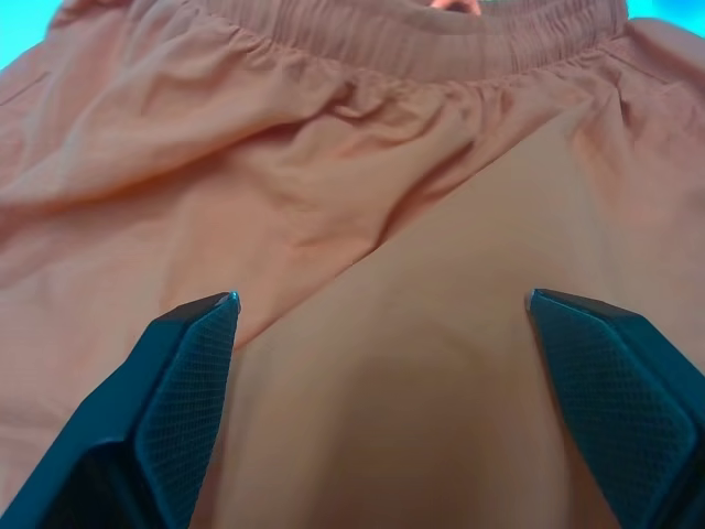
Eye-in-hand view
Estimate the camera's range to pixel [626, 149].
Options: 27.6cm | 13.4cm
13.4cm
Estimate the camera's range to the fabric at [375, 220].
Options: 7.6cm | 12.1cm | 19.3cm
12.1cm
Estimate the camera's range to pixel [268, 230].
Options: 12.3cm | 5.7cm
12.3cm
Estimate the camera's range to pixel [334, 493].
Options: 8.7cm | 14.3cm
8.7cm
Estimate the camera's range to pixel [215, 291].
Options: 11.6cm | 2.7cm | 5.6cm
11.6cm
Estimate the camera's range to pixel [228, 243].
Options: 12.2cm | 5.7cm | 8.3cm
12.2cm
